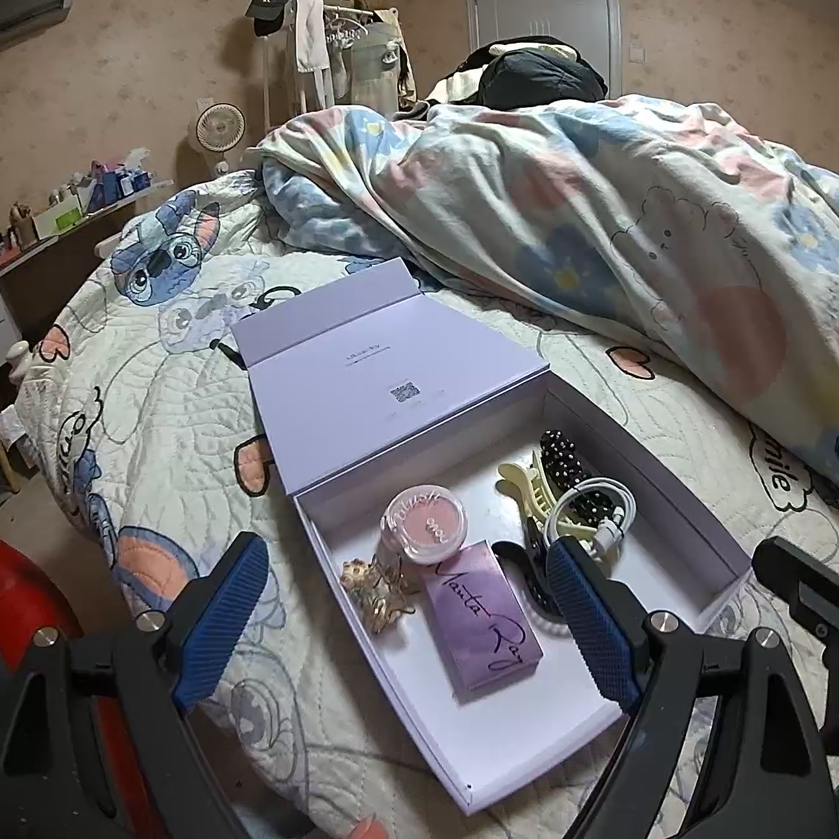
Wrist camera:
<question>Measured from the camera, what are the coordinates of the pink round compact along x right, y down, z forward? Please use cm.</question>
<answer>(1.4, 6.4, 26.1)</answer>
